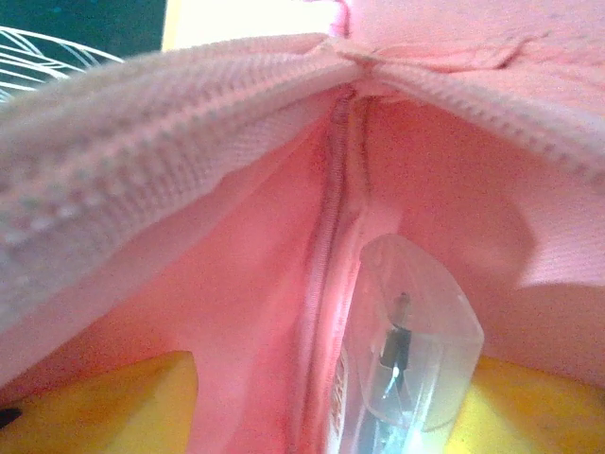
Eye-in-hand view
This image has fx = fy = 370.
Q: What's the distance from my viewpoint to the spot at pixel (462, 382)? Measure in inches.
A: approx. 2.9in
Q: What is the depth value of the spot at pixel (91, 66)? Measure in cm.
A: approx. 38.5cm
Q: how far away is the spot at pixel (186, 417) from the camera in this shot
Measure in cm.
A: approx. 8.8cm
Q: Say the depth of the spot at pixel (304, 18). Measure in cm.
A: approx. 16.5cm
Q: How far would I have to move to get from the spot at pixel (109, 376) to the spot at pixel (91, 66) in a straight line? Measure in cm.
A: approx. 41.0cm
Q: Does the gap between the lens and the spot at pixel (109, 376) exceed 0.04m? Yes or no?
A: yes
